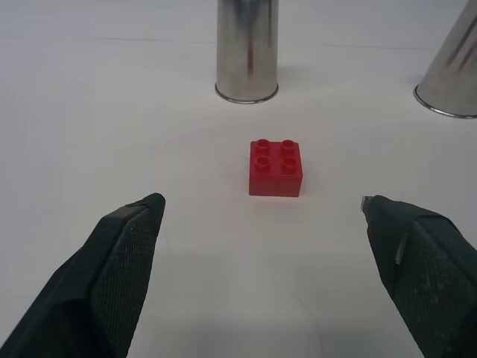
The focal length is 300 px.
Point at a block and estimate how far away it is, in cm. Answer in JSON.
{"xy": [276, 160], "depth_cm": 17.0}
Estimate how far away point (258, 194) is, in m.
0.176
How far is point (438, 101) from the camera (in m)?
0.240
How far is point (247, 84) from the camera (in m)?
0.232
